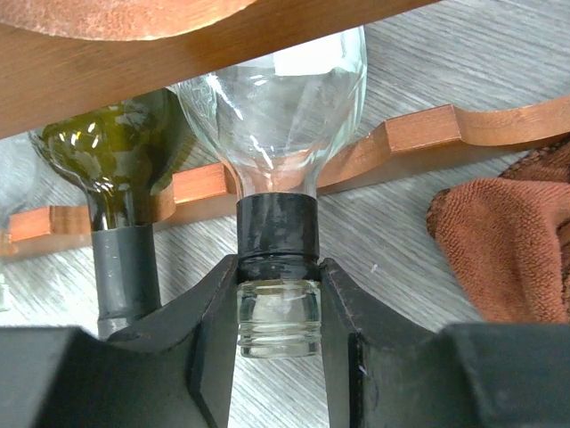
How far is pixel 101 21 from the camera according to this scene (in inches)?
3.00

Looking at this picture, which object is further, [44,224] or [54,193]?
[54,193]

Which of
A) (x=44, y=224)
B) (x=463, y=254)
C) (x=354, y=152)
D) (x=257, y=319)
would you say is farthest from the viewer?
(x=44, y=224)

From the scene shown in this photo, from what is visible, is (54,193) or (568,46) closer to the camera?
(568,46)

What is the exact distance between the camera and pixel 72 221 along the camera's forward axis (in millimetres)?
200

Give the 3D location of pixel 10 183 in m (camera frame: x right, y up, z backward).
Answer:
(-0.164, 0.018, -0.228)

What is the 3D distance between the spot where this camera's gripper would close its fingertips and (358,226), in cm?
5.7

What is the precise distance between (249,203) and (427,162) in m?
0.085

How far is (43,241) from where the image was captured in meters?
0.201

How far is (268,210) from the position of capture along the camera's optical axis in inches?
5.10

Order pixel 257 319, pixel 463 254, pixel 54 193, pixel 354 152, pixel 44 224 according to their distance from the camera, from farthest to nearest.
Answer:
pixel 54 193, pixel 44 224, pixel 354 152, pixel 463 254, pixel 257 319

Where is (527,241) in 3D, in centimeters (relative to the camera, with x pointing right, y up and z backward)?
(8.7, -1.0, -13.7)

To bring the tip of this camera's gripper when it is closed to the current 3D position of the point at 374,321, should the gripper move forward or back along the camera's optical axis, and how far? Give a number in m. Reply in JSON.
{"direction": "back", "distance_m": 0.066}

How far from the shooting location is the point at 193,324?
0.082 meters

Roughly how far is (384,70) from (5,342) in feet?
0.674

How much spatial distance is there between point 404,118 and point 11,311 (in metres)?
0.254

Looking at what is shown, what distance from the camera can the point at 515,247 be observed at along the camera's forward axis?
0.477ft

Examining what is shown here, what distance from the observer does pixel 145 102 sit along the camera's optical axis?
17.8 centimetres

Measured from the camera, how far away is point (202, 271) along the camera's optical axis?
20.6 cm

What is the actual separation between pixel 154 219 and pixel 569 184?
0.181 meters

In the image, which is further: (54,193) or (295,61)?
(54,193)

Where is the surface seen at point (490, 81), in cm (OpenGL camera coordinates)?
(10.0, 6.4, -18.6)

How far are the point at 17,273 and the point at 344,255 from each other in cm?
20.7

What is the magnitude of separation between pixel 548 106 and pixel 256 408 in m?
0.185

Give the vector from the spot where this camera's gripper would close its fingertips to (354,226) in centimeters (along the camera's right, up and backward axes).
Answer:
(3.7, 1.4, -4.0)

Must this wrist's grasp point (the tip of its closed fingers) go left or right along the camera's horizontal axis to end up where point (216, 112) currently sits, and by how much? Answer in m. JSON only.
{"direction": "left", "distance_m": 0.021}

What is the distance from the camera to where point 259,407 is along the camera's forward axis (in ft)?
0.598
